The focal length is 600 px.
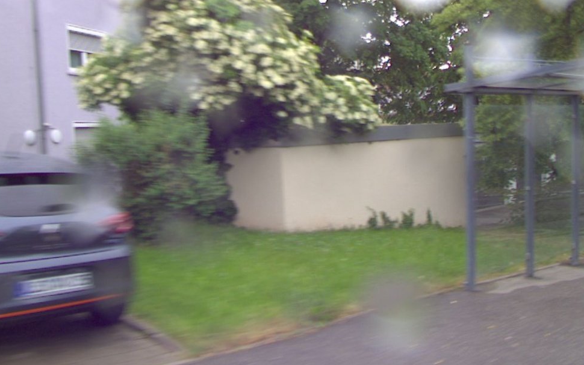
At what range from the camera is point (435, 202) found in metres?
13.1

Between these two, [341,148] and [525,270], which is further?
[341,148]

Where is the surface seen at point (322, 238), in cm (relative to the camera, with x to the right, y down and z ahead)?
(44, 79, 880)

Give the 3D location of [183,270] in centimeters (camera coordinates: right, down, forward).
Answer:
(-119, 92, 645)

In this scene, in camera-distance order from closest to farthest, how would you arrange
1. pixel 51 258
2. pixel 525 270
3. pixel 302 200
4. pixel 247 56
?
1. pixel 51 258
2. pixel 525 270
3. pixel 247 56
4. pixel 302 200

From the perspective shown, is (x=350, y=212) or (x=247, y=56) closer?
(x=247, y=56)

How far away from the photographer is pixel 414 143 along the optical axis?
1263 centimetres

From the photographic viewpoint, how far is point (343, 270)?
6.84m

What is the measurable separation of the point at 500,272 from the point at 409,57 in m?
17.2

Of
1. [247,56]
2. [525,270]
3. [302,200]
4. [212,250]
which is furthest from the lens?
[302,200]

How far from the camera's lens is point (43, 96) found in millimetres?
16381

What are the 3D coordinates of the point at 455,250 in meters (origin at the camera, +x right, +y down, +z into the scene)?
(2.33, 0.93, 8.75)

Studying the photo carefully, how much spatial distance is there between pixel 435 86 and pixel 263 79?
24.4 m

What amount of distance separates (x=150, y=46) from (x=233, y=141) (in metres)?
2.73

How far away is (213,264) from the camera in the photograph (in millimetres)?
6766

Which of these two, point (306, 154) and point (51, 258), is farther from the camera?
point (306, 154)

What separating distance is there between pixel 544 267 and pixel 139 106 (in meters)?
6.75

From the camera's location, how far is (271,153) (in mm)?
10596

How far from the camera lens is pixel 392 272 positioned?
23.0 ft

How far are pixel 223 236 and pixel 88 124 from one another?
37.7 ft

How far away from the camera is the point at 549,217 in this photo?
13.0m

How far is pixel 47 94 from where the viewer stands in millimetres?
16398

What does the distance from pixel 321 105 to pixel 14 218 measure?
6.92 m
